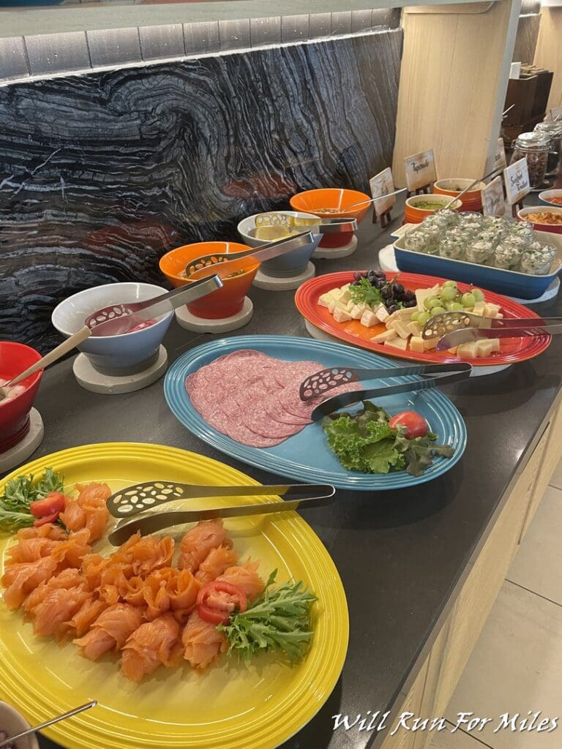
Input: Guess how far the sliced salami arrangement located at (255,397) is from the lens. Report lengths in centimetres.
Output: 112.9
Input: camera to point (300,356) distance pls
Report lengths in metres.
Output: 1.240
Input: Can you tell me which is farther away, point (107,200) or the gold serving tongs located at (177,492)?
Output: point (107,200)
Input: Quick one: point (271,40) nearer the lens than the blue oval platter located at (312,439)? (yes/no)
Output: No.
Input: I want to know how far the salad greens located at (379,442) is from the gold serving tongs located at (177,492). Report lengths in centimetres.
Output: 26.2
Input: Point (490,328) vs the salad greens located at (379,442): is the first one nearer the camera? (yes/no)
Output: No.
